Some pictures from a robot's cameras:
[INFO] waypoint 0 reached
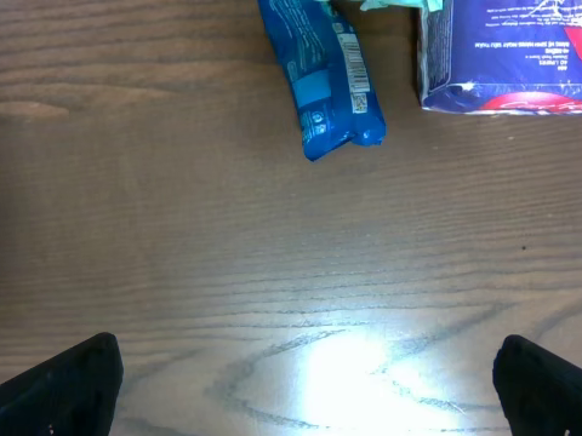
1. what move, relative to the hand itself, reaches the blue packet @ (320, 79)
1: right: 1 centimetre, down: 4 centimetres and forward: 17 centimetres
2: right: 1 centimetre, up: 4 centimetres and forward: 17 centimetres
2
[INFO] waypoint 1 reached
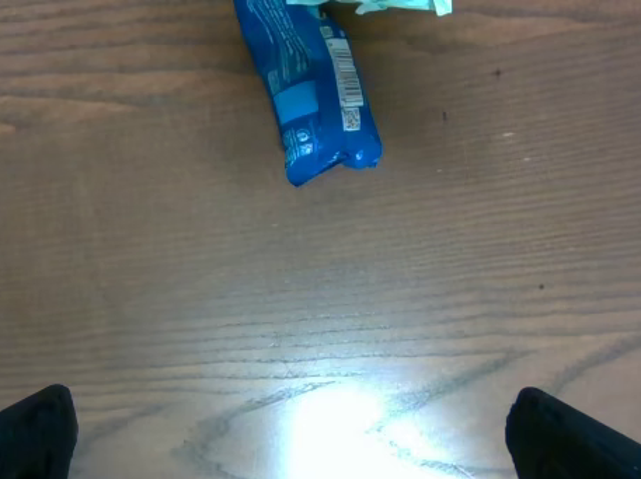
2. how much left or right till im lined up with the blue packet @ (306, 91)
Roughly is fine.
Right: 1 centimetre
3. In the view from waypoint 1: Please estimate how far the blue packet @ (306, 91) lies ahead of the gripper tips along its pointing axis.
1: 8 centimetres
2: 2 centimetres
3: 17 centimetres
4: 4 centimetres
3
